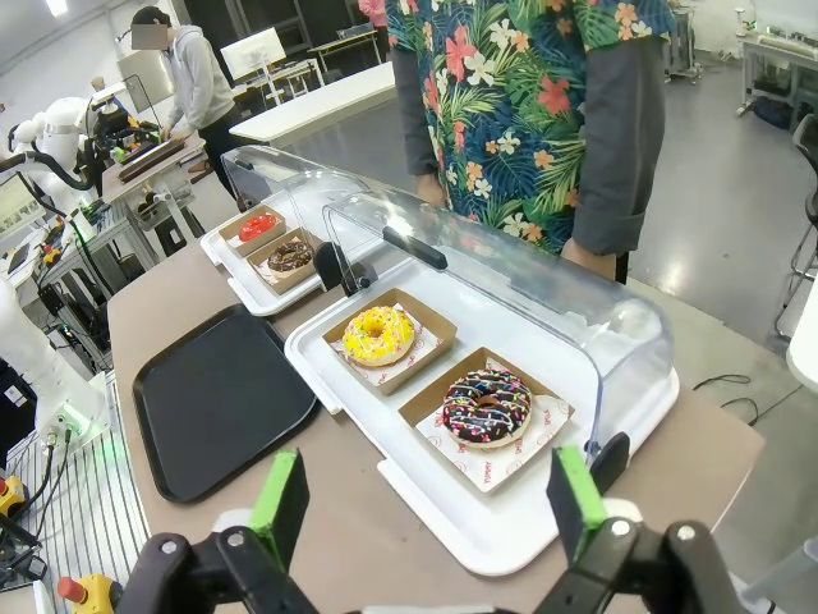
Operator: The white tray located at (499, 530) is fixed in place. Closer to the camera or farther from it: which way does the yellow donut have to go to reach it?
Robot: closer
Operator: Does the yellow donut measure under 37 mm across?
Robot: no
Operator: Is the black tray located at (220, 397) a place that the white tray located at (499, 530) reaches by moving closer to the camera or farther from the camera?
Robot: farther
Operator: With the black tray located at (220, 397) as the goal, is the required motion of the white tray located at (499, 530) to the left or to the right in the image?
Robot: left
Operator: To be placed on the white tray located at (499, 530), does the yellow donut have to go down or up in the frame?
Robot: down
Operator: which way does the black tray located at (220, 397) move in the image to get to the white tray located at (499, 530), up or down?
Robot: down
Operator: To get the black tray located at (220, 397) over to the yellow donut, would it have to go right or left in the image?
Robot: right
